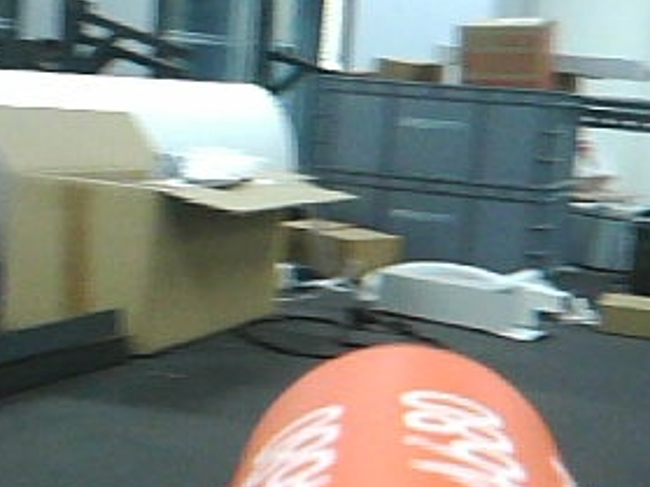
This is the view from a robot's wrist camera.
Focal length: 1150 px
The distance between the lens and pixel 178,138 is 85.0in.
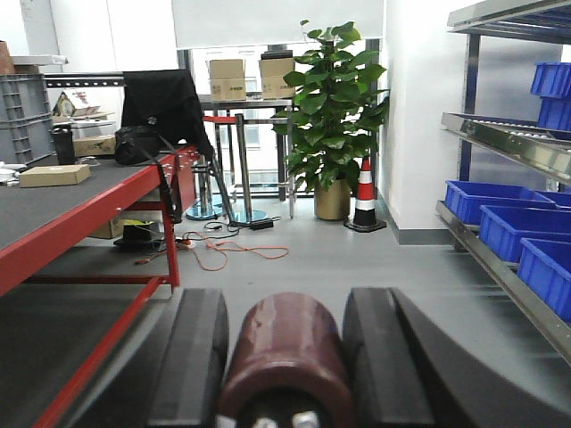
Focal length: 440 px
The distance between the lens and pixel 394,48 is 111.6in.
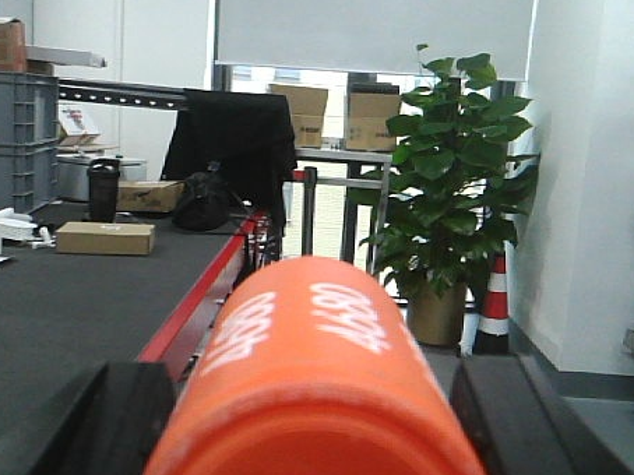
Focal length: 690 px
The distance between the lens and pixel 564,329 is 140.4in.
